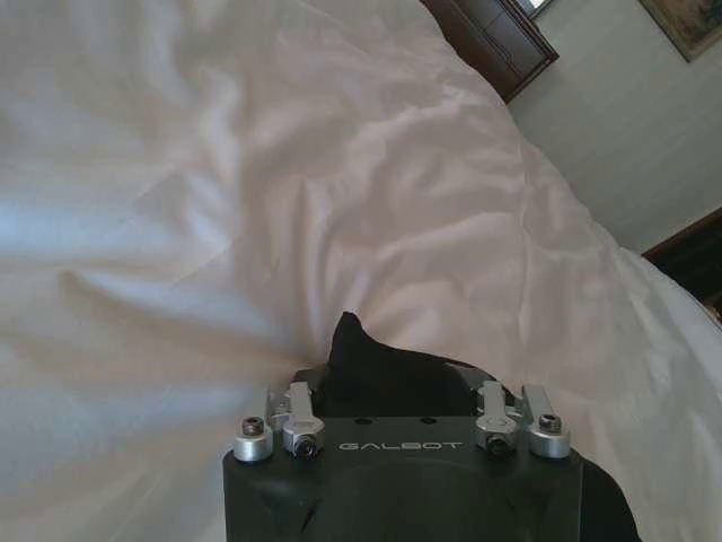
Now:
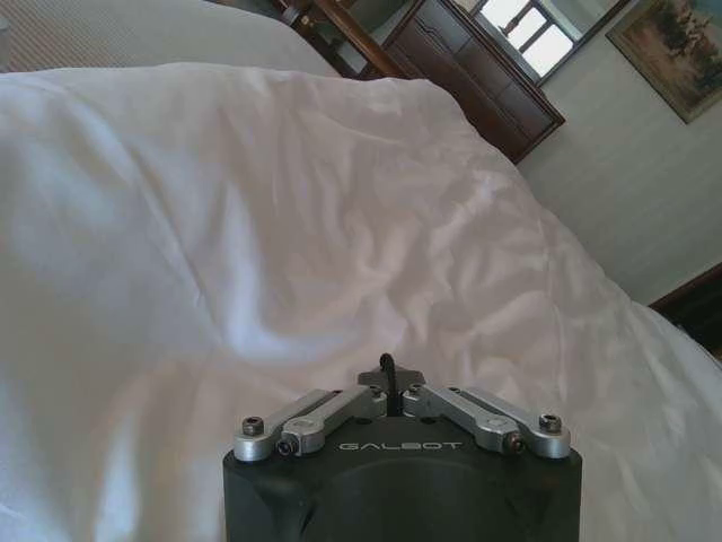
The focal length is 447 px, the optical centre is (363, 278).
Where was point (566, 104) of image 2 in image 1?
[561, 39]
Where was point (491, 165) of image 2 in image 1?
[467, 84]
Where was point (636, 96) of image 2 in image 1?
[637, 30]
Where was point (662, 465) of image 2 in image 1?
[643, 419]
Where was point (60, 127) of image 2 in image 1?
out of view
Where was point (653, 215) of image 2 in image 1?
[646, 162]
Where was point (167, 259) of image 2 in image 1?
out of view
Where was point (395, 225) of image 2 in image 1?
[299, 101]
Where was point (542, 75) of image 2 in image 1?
[536, 5]
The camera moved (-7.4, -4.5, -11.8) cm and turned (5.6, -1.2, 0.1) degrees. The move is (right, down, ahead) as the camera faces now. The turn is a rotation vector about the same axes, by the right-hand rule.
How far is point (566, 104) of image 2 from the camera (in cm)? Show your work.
Match in image 1: (561, 39)
Lens distortion: small
Corrected for the turn = (561, 39) rotated by (-5.6, 1.2, -0.1) degrees = (563, 90)
Shift in y = 90 − 104 = -14 px
Pixels from centre = 90 − 278 = -188 px
Depth = (focal length × move down − pixels from centre × move ahead) / shift = (447 × (-4.5) − (-188) × (-11.8)) / (-14) = (-2011.5 − 2218.4) / (-14) = -4229.9 / (-14) = 302.1 cm
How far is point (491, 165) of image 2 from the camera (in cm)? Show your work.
Match in image 1: (467, 84)
Lens distortion: small
Corrected for the turn = (467, 84) rotated by (-5.6, 1.2, -0.1) degrees = (473, 133)
Shift in y = 133 − 165 = -32 px
Pixels from centre = 133 − 278 = -145 px
Depth = (focal length × move down − pixels from centre × move ahead) / shift = (447 × (-4.5) − (-145) × (-11.8)) / (-32) = (-2011.5 − 1711) / (-32) = -3722.5 / (-32) = 116.3 cm
